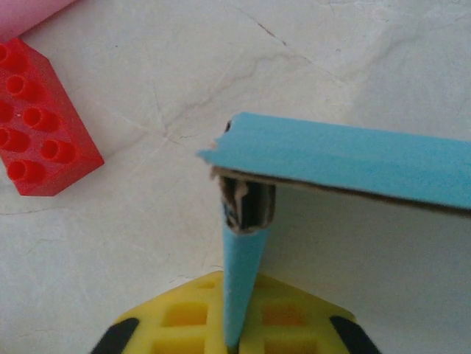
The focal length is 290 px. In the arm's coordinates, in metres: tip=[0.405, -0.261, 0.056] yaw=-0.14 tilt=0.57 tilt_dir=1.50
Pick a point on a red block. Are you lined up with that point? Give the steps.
Red block: pixel (48, 149)
Where the gripper would land: (236, 266)
Offset right in the picture ≈ -0.077 m
Offset up in the picture ≈ 0.051 m
Picture right, in the arm's axes = (cos(yaw), sin(yaw)) = (cos(-0.14), sin(-0.14)) = (0.990, -0.140)
Picture up, in the arm's axes = (-sin(yaw), cos(yaw)) = (0.140, 0.990)
Move = offset right · picture right + offset up · picture up = -0.077 · (0.990, -0.140) + 0.051 · (0.140, 0.990) = (-0.069, 0.061) m
Target = tip + move = (0.405, -0.261) + (-0.069, 0.061) = (0.336, -0.200) m
Length of the move = √((-0.069)² + 0.061²) = 0.092 m
Lined up (within 0.02 m)? 0.092 ≥ 0.02, so no
